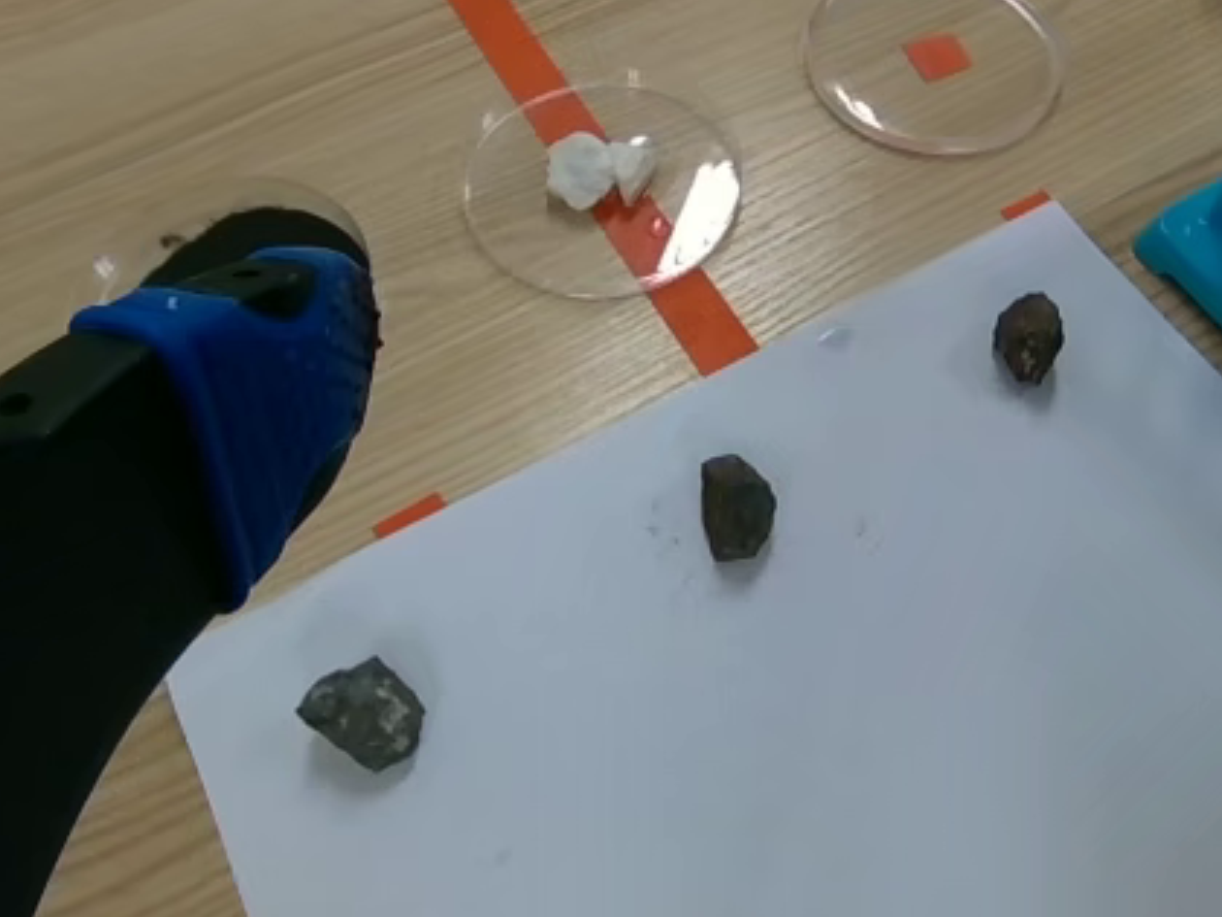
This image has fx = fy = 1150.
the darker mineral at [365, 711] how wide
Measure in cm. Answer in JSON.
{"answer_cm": 2.6}
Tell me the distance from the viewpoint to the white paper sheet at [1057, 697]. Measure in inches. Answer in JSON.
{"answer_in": 11.2}
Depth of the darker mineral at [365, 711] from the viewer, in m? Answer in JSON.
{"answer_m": 0.261}
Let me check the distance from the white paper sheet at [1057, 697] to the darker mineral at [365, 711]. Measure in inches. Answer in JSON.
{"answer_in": 6.6}
